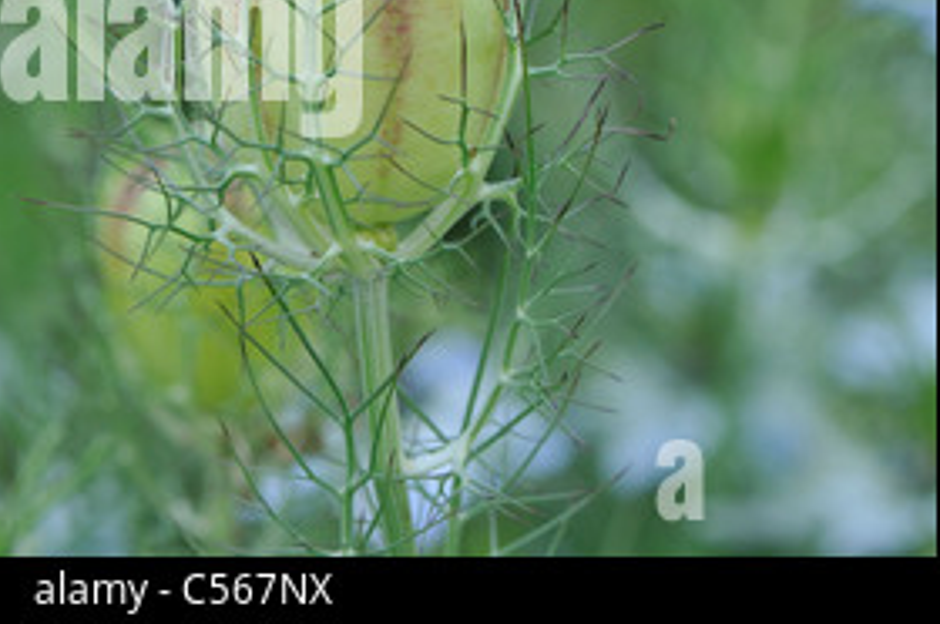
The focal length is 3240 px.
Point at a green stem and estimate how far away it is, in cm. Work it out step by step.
Location: (374, 374)
Endpoints: (323, 166), (404, 555)
Size in pixels = √((404 − 323)² + (555 − 166)²) = 397 px
Physical size ≈ 2.5 cm
Depth = focal length × physical size / size in pixels = 3240 × 2.5 / 397 = 20.4 cm
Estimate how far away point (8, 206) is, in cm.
35.8
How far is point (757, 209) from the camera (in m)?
0.319
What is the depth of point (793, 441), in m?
0.323
